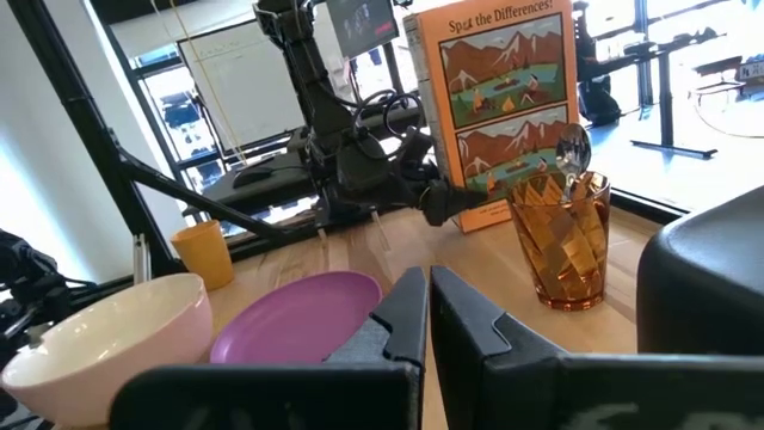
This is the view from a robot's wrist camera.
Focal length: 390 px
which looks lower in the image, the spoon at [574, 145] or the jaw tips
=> the jaw tips
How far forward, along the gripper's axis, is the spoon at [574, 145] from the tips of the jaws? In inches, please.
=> around 10.3 inches
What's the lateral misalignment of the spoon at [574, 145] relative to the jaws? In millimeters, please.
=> right 160 millimeters
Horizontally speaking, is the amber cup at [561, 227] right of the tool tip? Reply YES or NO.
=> YES
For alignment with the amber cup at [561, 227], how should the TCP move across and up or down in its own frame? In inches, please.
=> right 5.2 inches and down 2.6 inches
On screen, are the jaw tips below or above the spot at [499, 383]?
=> above
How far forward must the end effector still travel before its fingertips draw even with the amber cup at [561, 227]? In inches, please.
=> around 8.0 inches
